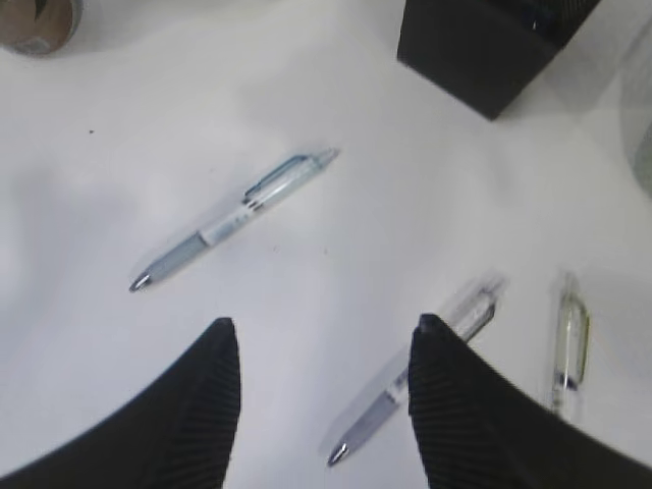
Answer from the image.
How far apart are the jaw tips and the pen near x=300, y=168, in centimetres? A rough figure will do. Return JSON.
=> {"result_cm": 19}
